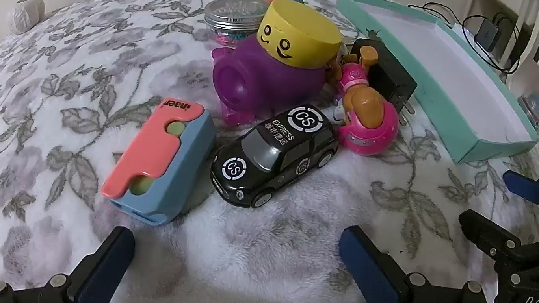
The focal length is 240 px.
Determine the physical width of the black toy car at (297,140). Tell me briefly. About 3.2 cm.
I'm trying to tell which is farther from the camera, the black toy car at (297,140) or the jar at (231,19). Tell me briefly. Probably the jar.
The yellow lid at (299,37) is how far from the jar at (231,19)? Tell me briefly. About 10.3 cm apart.
